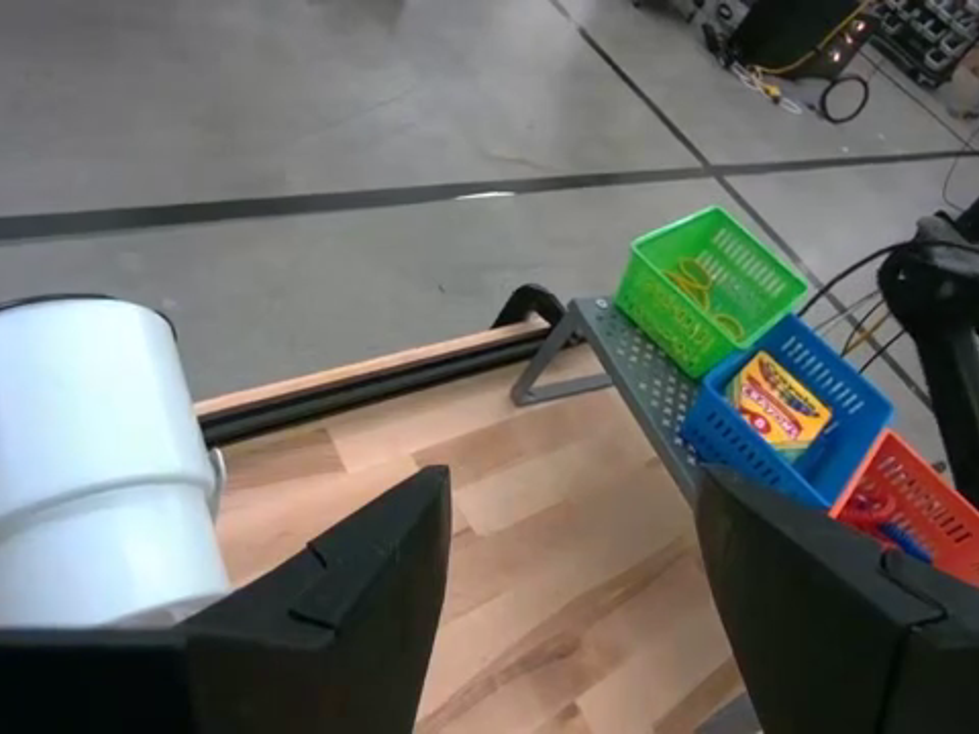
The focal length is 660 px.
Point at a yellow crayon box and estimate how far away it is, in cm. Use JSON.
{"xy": [774, 400], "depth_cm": 48.0}
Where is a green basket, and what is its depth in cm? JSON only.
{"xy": [729, 284], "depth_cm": 58.2}
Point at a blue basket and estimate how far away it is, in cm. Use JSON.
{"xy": [729, 445], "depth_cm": 43.9}
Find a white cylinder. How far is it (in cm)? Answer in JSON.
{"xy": [72, 447], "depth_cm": 27.6}
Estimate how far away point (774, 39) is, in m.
4.281
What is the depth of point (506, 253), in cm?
216.6
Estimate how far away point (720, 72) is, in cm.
408.8
